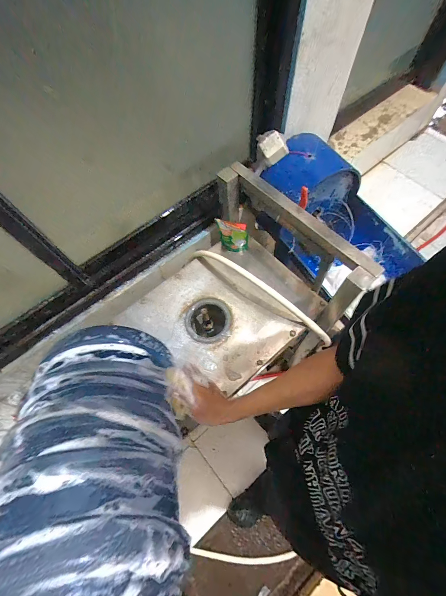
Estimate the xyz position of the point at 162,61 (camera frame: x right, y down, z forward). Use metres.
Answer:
(-0.171, -0.665, 0.755)

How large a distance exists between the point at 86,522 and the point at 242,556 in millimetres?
1177

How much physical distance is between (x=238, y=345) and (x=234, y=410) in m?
0.22

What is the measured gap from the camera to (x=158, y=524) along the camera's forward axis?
0.986ft

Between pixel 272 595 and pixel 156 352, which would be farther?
pixel 272 595

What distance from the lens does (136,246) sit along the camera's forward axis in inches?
30.94

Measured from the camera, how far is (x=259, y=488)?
1.18 meters

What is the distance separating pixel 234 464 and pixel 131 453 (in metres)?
1.06

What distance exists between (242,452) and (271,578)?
440 millimetres

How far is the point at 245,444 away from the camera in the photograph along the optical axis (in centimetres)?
123.2

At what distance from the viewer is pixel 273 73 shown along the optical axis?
2.426 feet

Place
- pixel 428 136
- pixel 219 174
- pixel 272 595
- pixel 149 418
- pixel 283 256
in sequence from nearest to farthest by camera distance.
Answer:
pixel 149 418 < pixel 219 174 < pixel 283 256 < pixel 272 595 < pixel 428 136

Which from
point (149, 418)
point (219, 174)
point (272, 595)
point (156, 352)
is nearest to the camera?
point (149, 418)

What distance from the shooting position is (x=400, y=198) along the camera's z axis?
146.3 cm

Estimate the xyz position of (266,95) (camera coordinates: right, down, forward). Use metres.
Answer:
(0.138, -0.639, 0.847)

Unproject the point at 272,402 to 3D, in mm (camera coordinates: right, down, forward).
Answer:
(87, 183, 469)

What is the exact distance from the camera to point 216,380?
2.148ft

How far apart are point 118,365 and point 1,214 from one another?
343 mm

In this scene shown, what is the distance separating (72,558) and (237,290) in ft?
2.01

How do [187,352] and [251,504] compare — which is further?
[251,504]

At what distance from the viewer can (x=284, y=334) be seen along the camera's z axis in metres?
0.70

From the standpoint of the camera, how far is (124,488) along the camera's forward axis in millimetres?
310

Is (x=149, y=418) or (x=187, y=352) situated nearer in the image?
(x=149, y=418)
